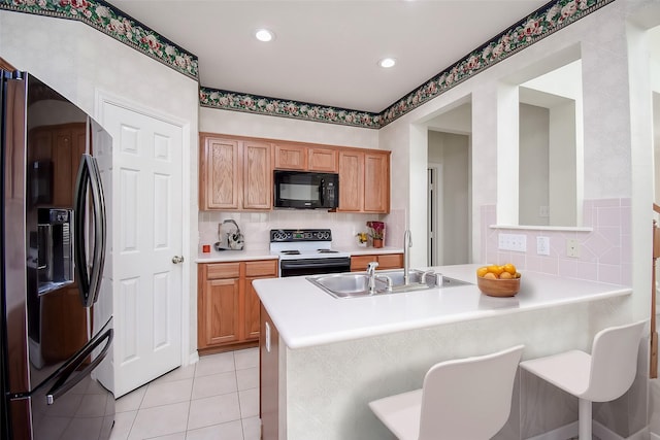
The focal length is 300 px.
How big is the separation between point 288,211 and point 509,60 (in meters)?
2.52

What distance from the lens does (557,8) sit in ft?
6.18

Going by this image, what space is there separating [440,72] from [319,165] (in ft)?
4.99

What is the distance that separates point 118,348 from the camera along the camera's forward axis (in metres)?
2.04

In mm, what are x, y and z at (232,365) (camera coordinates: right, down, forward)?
(-824, 1229, 2570)

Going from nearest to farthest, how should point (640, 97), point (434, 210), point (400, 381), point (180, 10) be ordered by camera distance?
1. point (400, 381)
2. point (640, 97)
3. point (180, 10)
4. point (434, 210)

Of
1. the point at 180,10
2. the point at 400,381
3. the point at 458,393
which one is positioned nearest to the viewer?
the point at 458,393

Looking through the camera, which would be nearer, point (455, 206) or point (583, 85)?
point (583, 85)

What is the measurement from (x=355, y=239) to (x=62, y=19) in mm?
3222

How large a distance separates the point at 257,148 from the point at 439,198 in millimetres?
2676

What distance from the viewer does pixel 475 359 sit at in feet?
3.00

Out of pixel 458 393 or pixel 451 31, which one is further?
pixel 451 31

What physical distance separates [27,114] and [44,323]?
717 mm

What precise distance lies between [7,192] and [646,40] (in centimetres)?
290

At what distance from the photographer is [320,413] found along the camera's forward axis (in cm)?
115

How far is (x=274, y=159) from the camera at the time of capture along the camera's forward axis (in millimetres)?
3279

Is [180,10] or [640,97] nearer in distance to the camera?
[640,97]

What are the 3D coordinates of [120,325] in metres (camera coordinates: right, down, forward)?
(-1.43, 0.72, 2.07)

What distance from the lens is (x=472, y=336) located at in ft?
4.62

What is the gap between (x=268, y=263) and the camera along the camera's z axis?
292 centimetres

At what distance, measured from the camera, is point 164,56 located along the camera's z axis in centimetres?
234

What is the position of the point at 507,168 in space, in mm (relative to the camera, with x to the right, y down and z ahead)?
(1333, -386, 2279)

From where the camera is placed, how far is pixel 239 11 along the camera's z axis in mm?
2018
